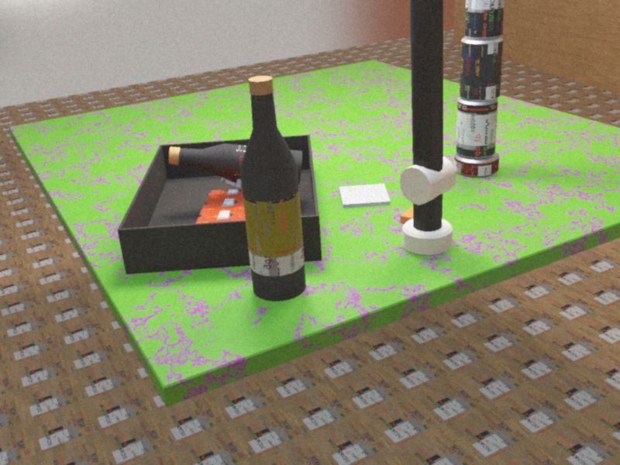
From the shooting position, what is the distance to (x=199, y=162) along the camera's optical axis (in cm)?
122.4

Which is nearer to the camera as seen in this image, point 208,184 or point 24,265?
point 208,184

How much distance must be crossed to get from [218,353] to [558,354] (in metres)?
1.408

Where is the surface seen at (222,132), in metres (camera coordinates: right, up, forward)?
(-0.212, 0.242, 1.702)

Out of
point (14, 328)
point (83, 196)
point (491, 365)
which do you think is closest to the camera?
point (83, 196)

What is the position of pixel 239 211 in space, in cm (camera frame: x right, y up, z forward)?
(-12.0, 3.6, 119.9)

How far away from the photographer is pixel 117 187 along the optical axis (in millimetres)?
1407

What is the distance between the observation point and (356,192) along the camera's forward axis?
1288 millimetres

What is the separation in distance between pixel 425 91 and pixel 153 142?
34.58 inches

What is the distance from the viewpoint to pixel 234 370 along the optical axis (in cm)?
85.4

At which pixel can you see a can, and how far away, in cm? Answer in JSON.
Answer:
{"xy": [477, 166], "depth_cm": 132.6}

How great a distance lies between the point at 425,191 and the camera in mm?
1017

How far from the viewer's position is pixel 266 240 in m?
0.931

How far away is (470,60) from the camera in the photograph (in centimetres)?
125.6

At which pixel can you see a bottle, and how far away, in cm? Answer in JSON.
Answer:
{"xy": [271, 202], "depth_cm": 90.7}

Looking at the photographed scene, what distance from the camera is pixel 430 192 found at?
101.1cm

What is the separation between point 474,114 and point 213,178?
524mm

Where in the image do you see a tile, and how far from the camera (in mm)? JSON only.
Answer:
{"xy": [364, 196], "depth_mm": 1269}

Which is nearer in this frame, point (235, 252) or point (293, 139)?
point (235, 252)

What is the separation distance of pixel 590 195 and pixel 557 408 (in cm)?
77.3
